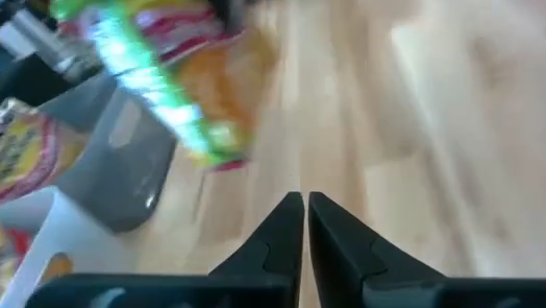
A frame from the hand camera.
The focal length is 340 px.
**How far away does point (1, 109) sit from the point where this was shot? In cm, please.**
33.1

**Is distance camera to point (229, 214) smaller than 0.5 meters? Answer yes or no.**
Yes.

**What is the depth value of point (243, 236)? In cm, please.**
23.3

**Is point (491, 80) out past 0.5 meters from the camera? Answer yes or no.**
No.

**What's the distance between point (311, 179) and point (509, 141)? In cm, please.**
11.8

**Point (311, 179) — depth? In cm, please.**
23.4

